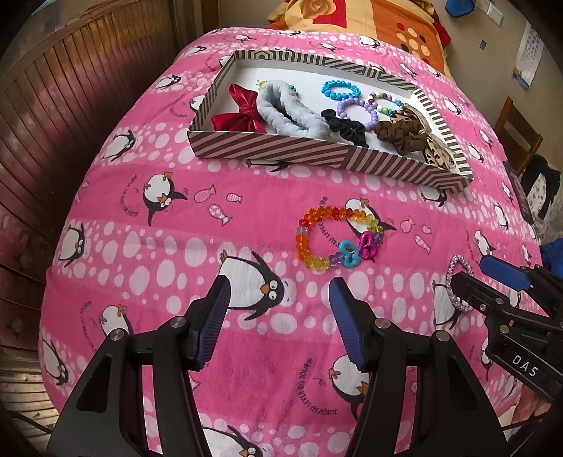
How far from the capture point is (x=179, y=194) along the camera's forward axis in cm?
18.2

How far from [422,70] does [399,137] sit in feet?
1.257

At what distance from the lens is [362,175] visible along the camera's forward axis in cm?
20.6

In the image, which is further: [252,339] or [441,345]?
[252,339]

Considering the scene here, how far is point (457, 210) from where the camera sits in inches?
8.06

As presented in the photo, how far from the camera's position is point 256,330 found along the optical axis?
0.143 metres

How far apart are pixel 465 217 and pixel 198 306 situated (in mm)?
301

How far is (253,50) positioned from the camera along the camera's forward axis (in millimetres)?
258

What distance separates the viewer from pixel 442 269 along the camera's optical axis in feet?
0.560

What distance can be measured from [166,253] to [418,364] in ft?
0.587

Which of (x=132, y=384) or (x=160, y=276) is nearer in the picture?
(x=132, y=384)

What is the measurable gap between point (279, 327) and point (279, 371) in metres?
0.034

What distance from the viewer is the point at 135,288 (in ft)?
0.472

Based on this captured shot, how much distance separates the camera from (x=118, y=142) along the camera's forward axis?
0.202 metres

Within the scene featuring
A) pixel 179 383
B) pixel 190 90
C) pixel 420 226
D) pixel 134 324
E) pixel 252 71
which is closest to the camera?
pixel 179 383

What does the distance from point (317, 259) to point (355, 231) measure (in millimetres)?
44

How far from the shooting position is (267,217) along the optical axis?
18.0 centimetres

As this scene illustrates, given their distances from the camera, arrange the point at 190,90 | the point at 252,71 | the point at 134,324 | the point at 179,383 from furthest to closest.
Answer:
the point at 252,71
the point at 190,90
the point at 134,324
the point at 179,383

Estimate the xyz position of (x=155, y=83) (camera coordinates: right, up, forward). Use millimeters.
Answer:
(-205, 246, 257)

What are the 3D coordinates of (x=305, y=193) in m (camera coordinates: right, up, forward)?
(0.024, 0.033, 0.192)

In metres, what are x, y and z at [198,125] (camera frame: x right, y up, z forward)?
(-0.078, 0.103, 0.185)

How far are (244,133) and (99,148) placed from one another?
0.366m

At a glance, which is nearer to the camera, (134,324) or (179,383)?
(179,383)
